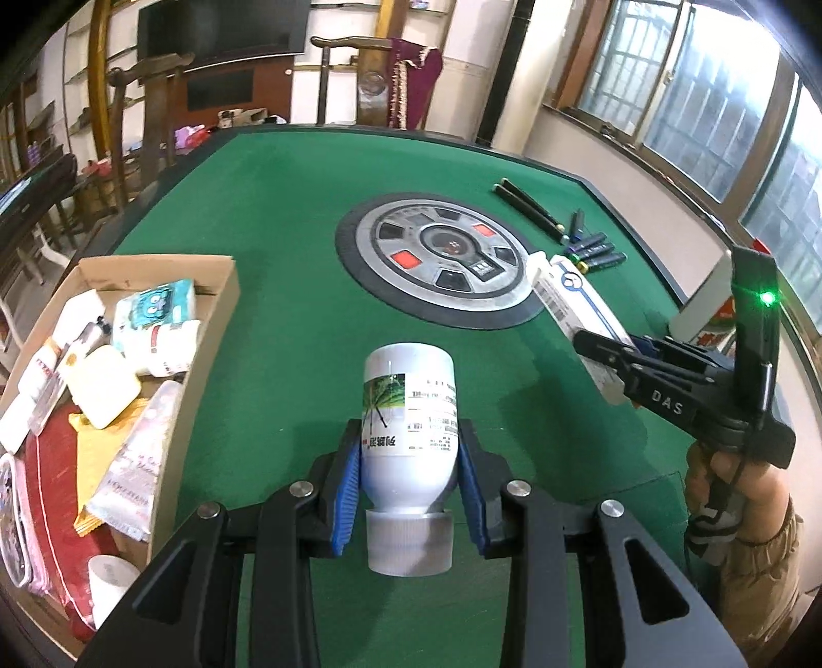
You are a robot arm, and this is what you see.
Let's figure out how wide the white bottle is. [centimetres]
Around 3.1 cm across.
